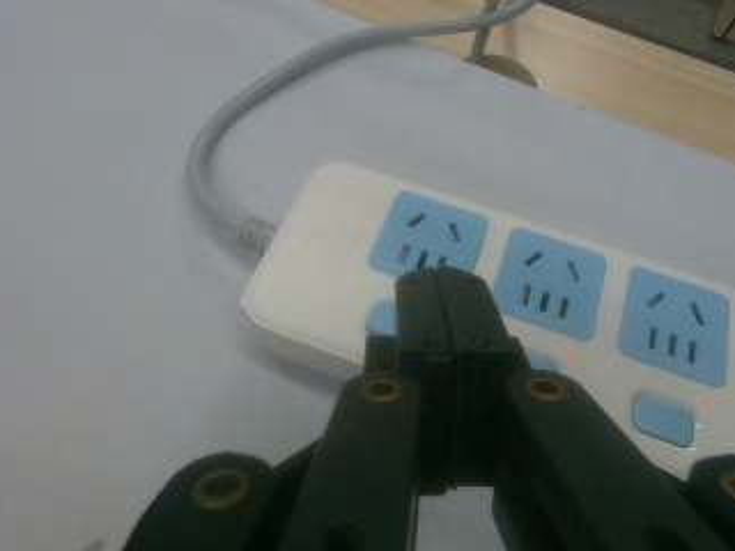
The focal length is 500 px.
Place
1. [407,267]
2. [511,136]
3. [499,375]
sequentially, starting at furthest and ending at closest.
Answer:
[511,136] → [407,267] → [499,375]

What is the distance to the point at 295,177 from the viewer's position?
22.0cm

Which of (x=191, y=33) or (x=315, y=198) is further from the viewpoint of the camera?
(x=191, y=33)

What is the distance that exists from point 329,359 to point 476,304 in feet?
0.246

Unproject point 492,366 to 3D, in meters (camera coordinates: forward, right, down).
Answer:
(0.080, 0.020, 0.015)

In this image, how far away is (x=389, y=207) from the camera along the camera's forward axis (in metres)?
0.176

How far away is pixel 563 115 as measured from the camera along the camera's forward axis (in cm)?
24.0

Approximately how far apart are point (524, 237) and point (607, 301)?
0.034 meters

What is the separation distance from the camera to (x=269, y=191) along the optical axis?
216 mm

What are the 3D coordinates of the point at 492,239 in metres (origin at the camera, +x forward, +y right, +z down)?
(0.170, 0.043, -0.012)

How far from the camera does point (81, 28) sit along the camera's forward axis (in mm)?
260

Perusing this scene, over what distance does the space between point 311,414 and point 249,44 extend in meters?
0.191

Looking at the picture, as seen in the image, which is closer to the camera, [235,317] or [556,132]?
[235,317]

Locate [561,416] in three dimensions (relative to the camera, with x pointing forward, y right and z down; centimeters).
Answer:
(6.5, 2.6, 1.9)

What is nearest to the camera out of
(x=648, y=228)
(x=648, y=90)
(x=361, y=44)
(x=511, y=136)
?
(x=648, y=228)

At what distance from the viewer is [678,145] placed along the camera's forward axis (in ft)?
0.761

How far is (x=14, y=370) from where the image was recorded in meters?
0.180

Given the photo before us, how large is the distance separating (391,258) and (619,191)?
12.2cm

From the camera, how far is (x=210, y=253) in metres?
0.202

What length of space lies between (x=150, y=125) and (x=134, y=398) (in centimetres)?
12.6

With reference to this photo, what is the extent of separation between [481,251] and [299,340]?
67 millimetres

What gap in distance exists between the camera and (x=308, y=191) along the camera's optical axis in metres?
0.180

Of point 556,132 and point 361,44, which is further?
point 361,44
